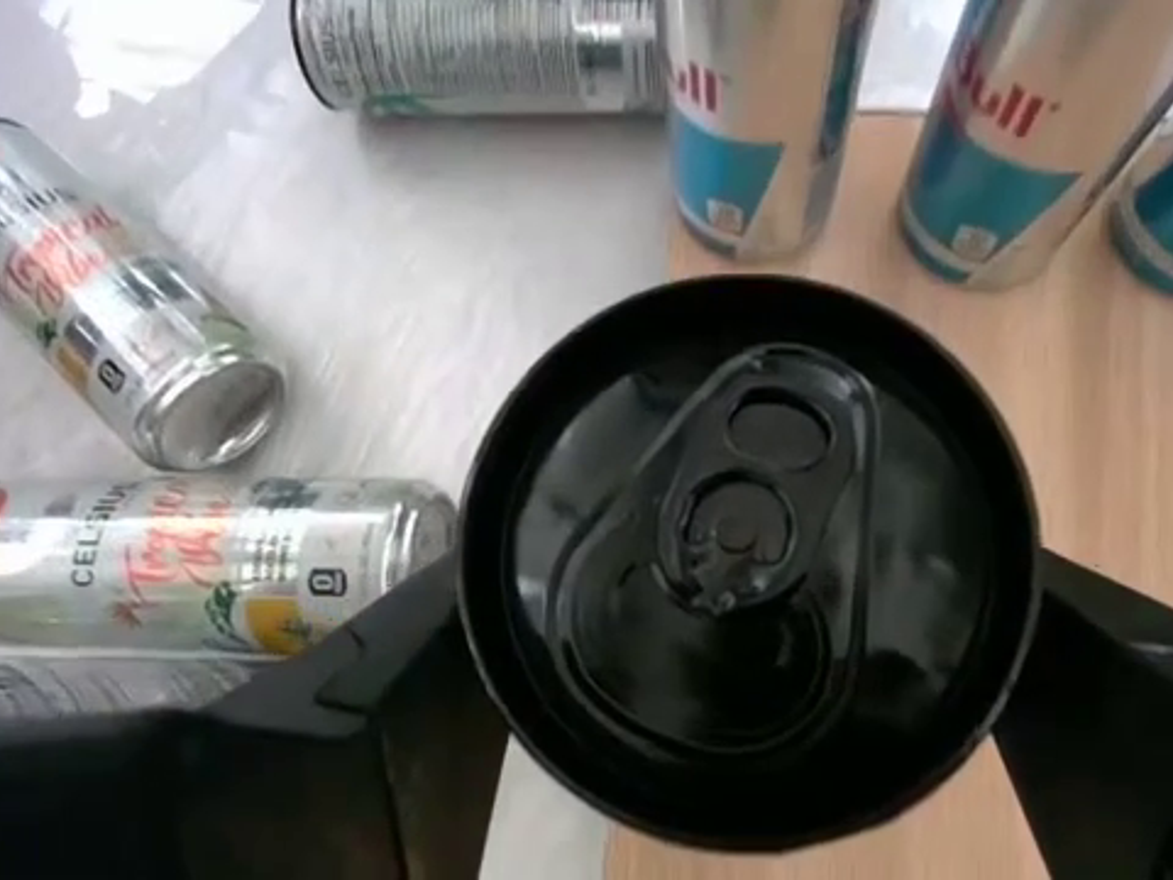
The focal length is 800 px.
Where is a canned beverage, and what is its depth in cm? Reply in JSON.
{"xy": [74, 267], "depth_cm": 26.2}
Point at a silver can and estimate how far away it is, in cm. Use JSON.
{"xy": [401, 57], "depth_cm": 29.2}
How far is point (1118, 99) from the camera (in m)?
0.17
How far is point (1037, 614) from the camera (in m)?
0.08
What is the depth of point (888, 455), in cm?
8.2
